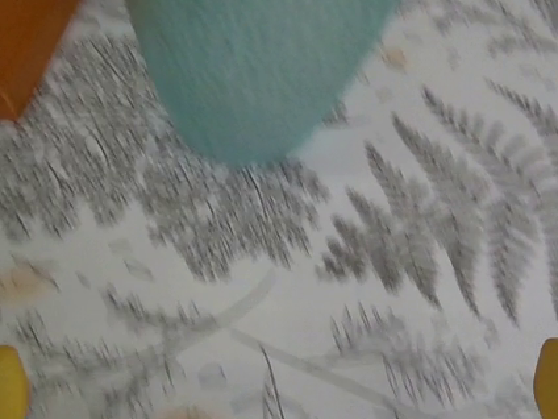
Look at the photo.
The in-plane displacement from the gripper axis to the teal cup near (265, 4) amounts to 0.3 centimetres to the left and 5.9 centimetres up.
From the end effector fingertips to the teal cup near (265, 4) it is 6.8 centimetres.
